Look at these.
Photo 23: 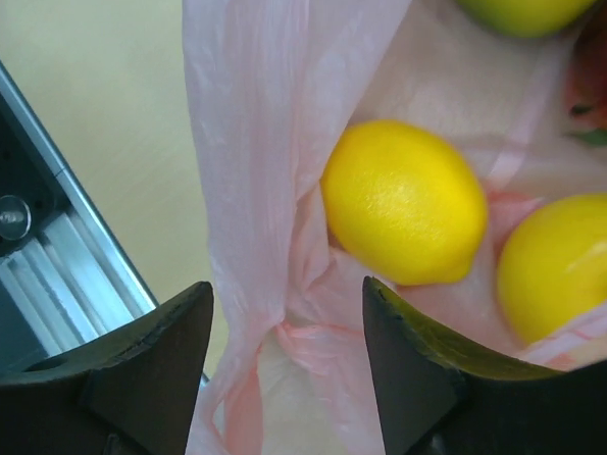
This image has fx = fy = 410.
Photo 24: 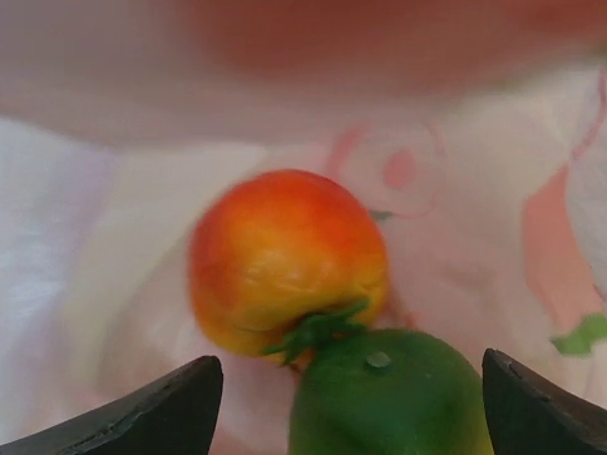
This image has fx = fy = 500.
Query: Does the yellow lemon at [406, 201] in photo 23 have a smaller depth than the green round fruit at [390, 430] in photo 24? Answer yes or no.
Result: No.
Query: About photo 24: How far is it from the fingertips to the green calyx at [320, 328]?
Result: 0.029 meters.
